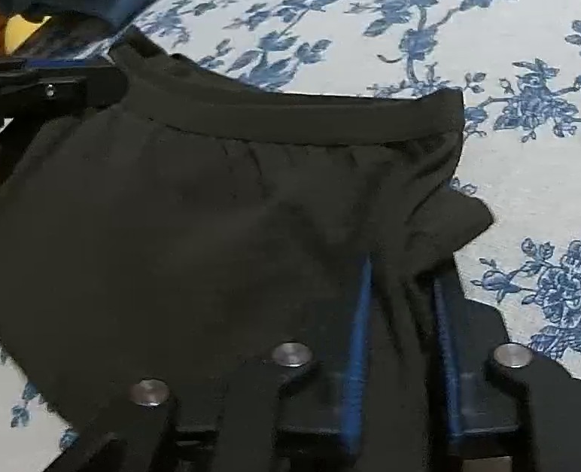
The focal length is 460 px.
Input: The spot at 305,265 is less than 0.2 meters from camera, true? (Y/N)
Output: Y
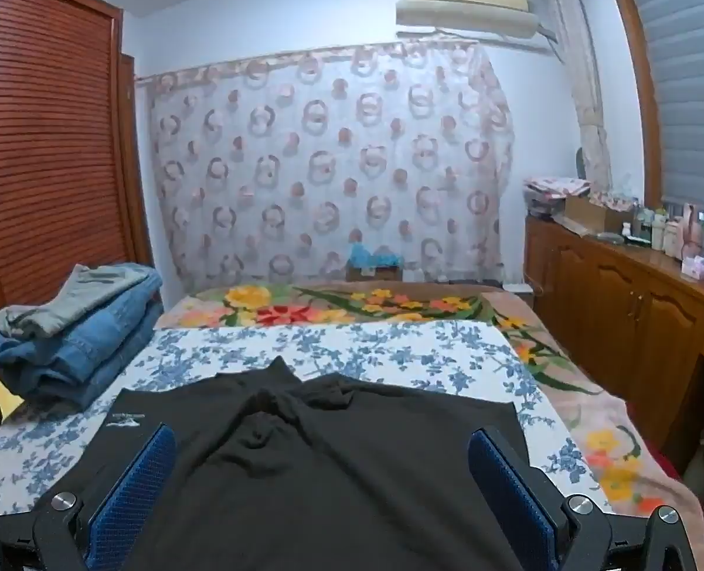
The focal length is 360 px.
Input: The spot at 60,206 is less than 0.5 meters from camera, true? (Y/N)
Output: N
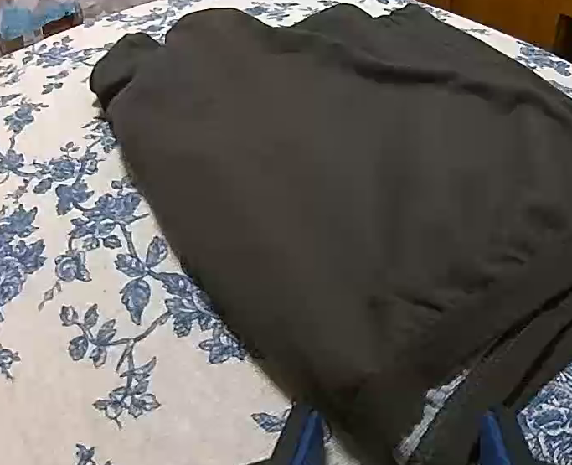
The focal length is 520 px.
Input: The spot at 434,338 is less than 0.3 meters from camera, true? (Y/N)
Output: Y
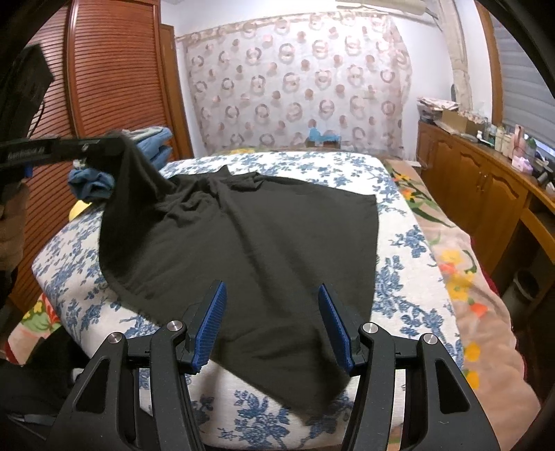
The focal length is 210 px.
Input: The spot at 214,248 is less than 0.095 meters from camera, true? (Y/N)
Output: N
